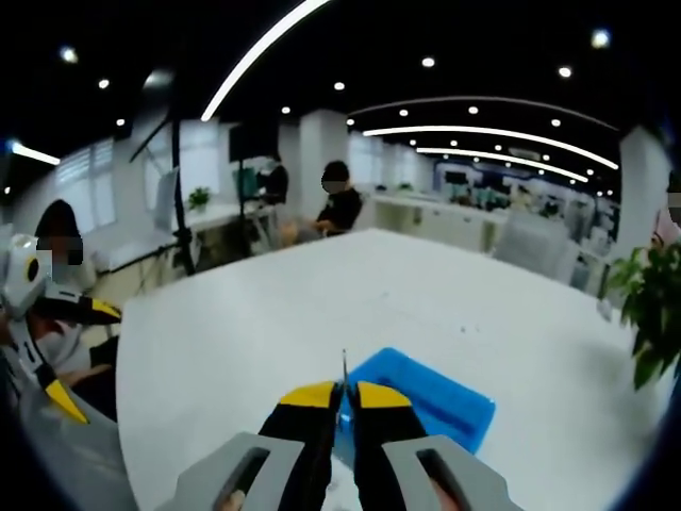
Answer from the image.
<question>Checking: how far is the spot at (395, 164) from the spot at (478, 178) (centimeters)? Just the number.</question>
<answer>206</answer>
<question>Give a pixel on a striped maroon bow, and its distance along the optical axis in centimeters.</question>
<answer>striped maroon bow not visible</answer>
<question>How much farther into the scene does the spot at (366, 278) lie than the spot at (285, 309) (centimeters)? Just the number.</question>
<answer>15</answer>
